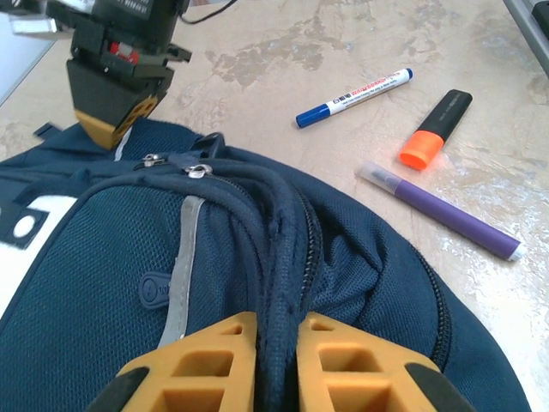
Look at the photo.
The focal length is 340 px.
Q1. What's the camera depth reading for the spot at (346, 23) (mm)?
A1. 449

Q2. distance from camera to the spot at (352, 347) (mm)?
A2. 71

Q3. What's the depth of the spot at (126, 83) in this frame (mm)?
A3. 230

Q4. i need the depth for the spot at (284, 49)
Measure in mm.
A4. 441

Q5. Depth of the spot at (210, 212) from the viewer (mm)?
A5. 126

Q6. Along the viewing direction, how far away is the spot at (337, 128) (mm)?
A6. 338

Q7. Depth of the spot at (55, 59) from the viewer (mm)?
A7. 541

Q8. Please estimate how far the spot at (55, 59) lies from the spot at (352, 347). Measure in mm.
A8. 655

